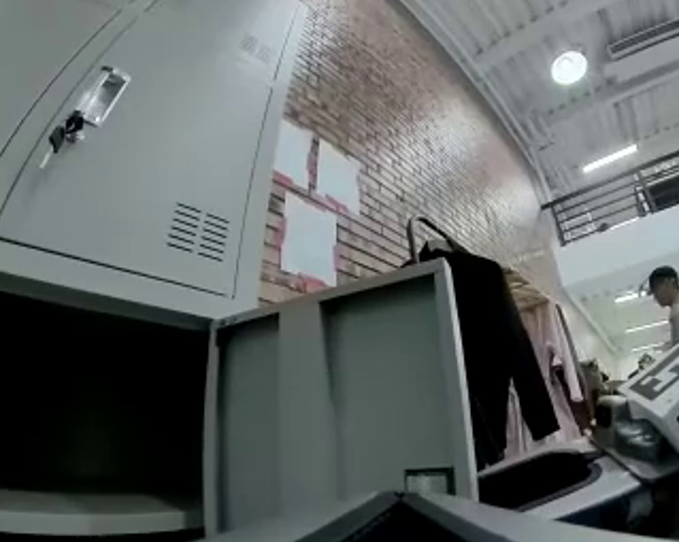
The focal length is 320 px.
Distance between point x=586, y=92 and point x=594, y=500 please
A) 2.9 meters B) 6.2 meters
B) 6.2 meters
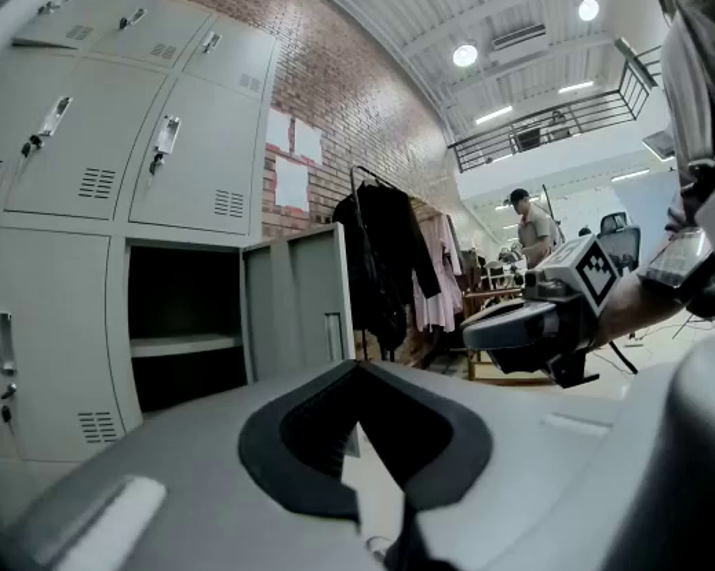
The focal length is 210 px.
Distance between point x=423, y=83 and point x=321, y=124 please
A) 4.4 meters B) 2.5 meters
A) 4.4 meters
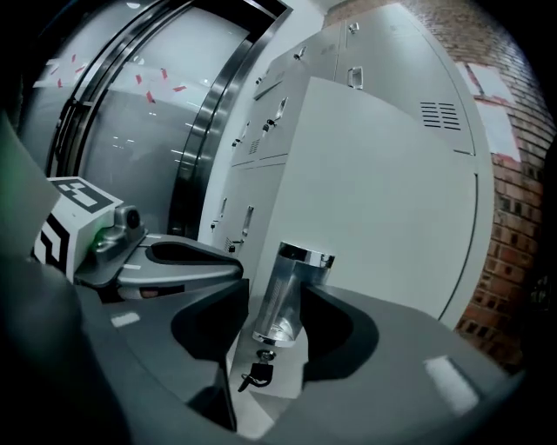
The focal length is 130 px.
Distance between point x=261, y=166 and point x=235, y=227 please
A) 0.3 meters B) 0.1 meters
A) 0.3 meters
